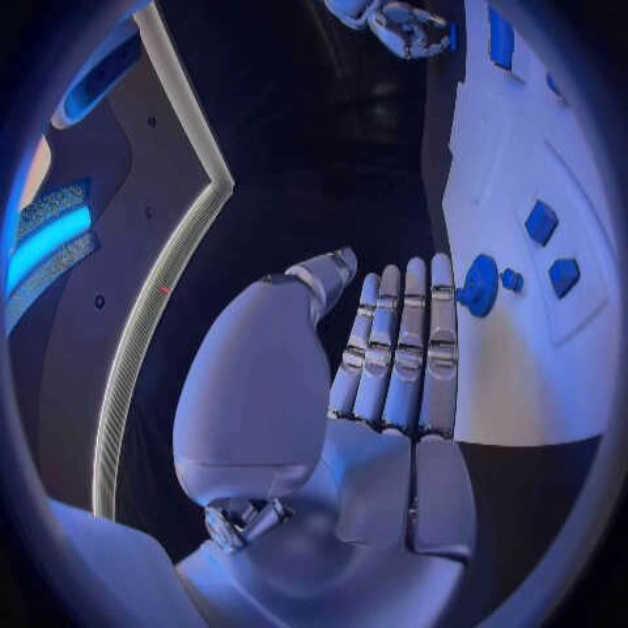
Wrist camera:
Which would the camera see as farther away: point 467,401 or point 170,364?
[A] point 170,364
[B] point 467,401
[A] point 170,364

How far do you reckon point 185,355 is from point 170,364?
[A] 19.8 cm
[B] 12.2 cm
[A] 19.8 cm

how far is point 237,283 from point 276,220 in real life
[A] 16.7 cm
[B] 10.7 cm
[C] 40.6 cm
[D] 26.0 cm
[C] 40.6 cm

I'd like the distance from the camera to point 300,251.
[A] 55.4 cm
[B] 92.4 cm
[B] 92.4 cm

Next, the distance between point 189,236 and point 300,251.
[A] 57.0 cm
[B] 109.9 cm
[B] 109.9 cm

